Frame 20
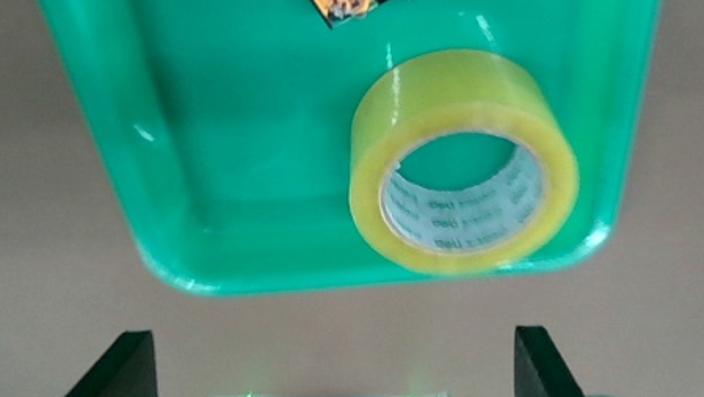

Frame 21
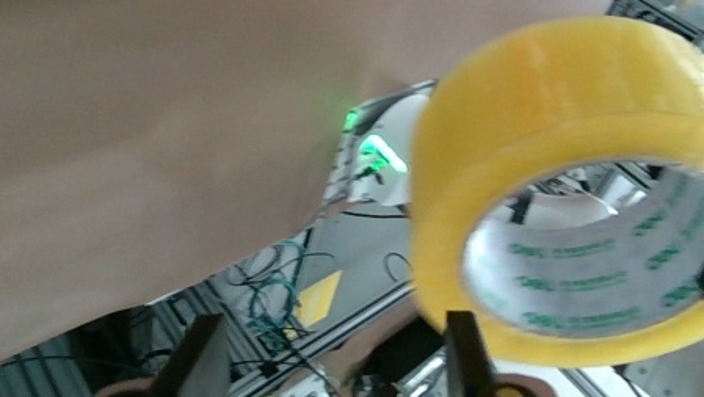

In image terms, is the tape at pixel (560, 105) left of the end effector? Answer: Nope
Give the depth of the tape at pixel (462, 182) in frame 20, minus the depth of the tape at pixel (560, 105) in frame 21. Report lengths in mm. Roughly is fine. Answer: 109
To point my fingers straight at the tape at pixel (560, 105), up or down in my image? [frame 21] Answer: up
